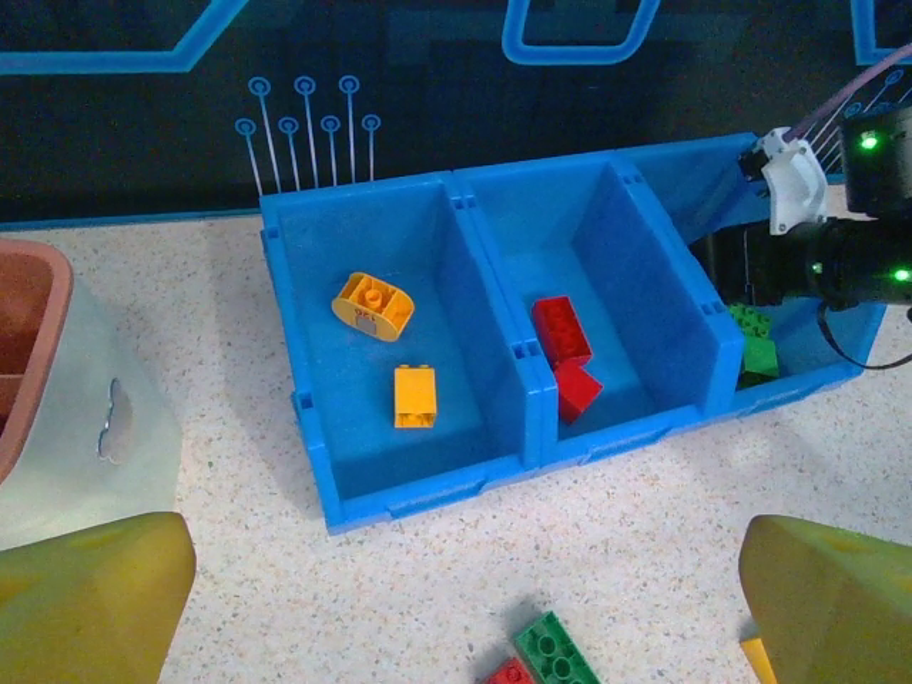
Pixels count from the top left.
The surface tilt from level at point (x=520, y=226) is 88°.
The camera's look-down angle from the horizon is 59°.
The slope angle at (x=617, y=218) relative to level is 88°.
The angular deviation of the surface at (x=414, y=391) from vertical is 85°.
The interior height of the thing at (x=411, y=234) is 11.0 cm.
